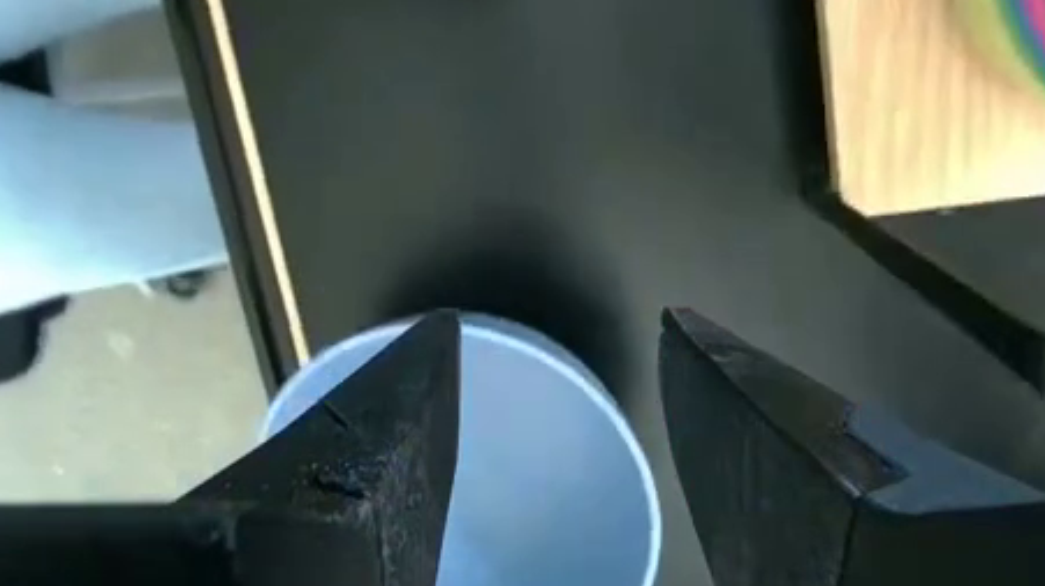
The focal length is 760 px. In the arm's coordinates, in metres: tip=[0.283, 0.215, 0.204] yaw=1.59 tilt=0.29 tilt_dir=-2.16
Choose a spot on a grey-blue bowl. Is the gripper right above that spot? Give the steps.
Grey-blue bowl: at (545, 480)
Spot straight below the gripper: (649, 173)
Gap right in the image ≈ -0.037 m
Gap up in the image ≈ -0.130 m
Image right, in the arm's axes = (cos(yaw), sin(yaw)) = (cos(1.59), sin(1.59)) = (-0.019, 1.000)
Image up, in the arm's axes = (-sin(yaw), cos(yaw)) = (-1.000, -0.019)
Move = gap right × image right + gap up × image up = -0.037 × (-0.019, 1.000) + (-0.130) × (-1.000, -0.019) = (0.131, -0.035) m
Target = tip + move = (0.283, 0.215) + (0.131, -0.035) = (0.414, 0.180) m
Distance to move = √(0.131² + (-0.035)²) = 0.136 m
Lined up (within 0.02 m)? 0.136 ≥ 0.02, so no
